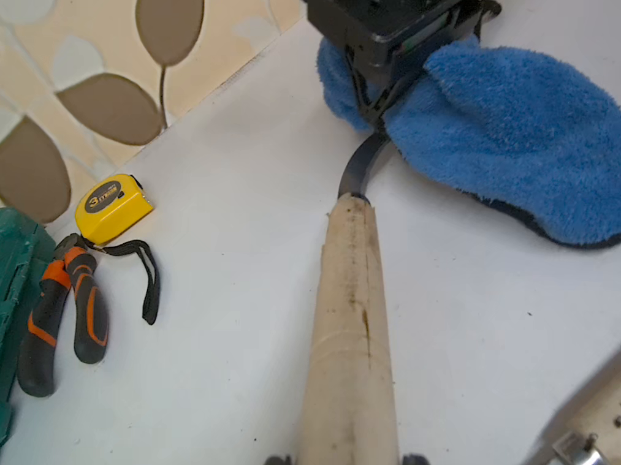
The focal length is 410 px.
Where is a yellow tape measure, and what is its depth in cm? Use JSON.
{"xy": [113, 204], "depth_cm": 34.1}
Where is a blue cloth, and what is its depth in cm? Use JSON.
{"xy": [505, 125], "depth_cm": 18.2}
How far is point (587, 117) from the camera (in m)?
0.17
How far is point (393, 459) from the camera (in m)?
0.09
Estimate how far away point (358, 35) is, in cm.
18.0
